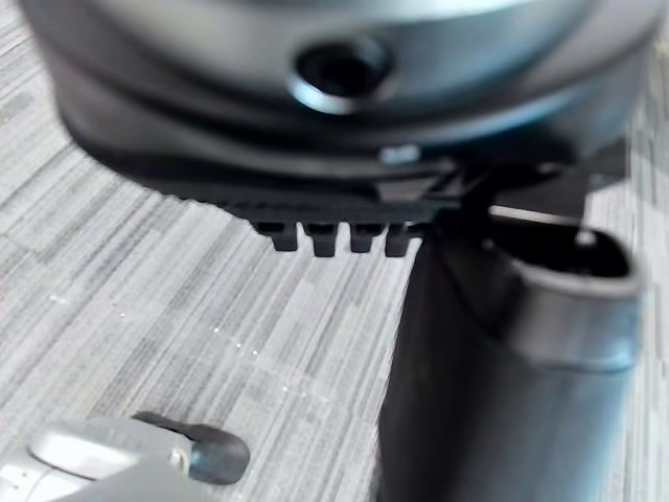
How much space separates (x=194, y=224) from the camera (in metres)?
0.562

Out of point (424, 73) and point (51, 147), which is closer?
point (424, 73)

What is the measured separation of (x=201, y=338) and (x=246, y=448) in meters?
0.189

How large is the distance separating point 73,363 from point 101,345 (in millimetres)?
41

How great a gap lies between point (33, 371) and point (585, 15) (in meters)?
0.648

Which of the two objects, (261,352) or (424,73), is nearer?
(424,73)

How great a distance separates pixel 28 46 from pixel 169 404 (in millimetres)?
723

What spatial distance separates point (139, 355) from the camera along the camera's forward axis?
1.585 ft

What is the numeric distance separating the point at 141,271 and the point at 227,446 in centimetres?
31.3

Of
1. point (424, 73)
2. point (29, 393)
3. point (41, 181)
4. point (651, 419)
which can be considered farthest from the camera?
point (651, 419)

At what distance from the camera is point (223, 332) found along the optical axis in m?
0.528

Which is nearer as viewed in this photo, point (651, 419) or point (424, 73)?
point (424, 73)

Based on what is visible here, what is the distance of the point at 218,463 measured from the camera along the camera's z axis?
17.90 inches

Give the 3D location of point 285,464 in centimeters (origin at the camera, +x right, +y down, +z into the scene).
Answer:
(-10.0, 31.4, 50.7)

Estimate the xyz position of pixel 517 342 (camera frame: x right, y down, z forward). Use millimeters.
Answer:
(23, 10, 43)

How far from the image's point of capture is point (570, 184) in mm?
46

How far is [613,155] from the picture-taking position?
0.149 ft

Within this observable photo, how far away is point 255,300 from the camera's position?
1.827 ft

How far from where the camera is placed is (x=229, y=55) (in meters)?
0.037

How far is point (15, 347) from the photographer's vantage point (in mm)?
438

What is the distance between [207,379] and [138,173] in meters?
0.533

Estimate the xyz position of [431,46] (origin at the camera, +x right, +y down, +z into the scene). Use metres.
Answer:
(0.010, -0.028, 0.038)

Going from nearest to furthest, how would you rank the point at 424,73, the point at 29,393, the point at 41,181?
the point at 424,73
the point at 29,393
the point at 41,181
